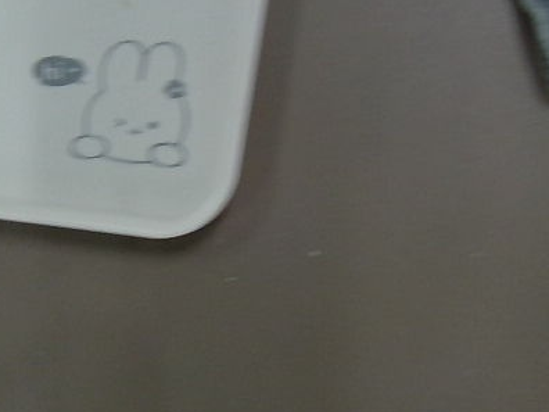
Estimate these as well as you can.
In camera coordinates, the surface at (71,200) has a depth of 32.3cm.
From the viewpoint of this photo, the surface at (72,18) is 33.7cm away.
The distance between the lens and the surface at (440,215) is 30.0cm.
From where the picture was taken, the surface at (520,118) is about 30.2cm away.
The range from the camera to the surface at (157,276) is 31.3cm.
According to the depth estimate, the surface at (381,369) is 29.4cm from the camera.
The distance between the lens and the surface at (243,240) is 31.0cm.
